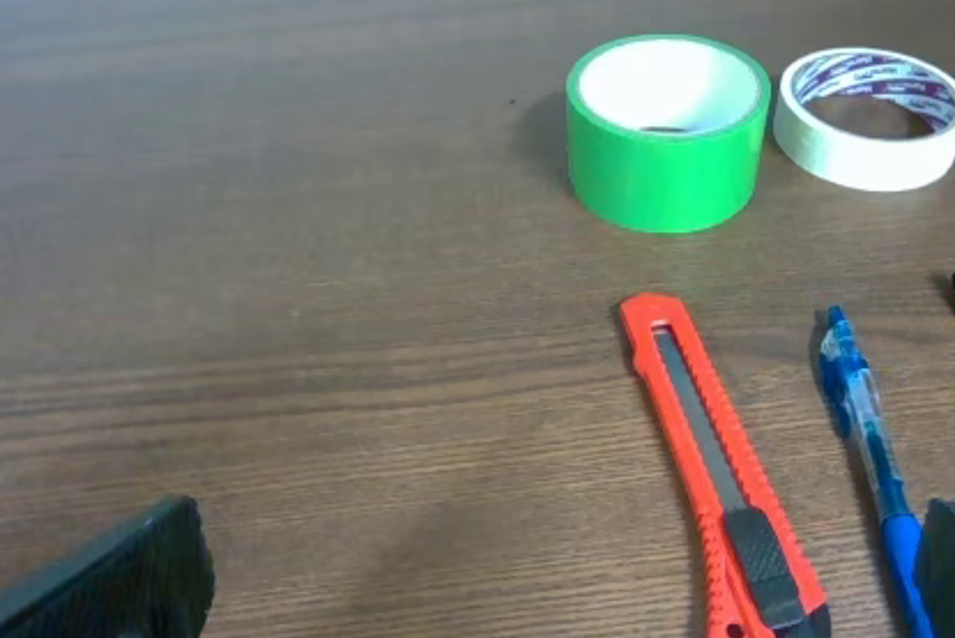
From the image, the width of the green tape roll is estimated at 8.2 cm.
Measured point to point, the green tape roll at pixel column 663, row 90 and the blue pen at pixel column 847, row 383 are 17.7 cm apart.
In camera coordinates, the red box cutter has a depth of 20.7 cm.
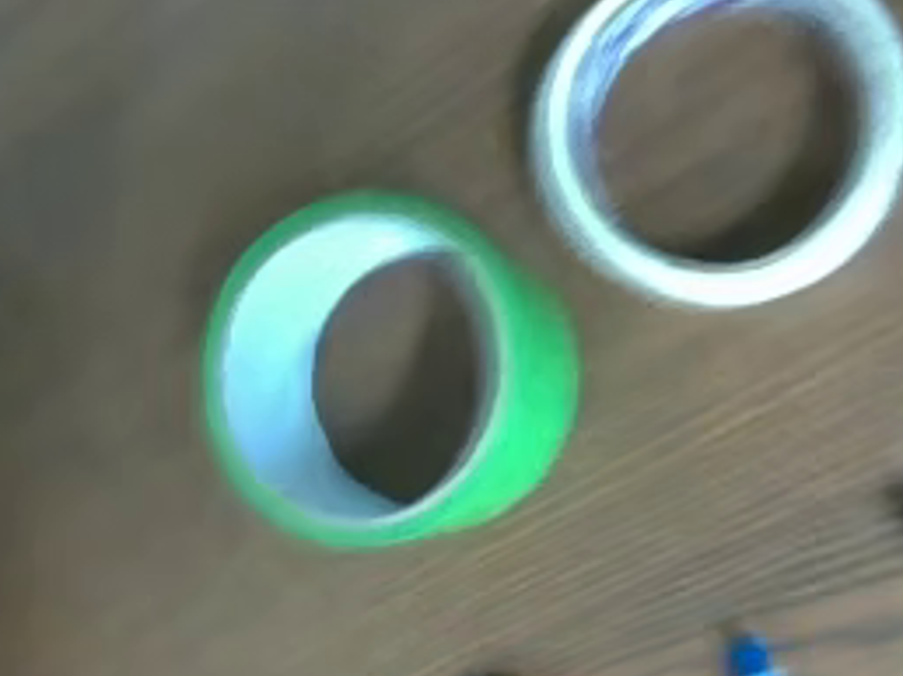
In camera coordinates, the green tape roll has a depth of 30.0 cm.
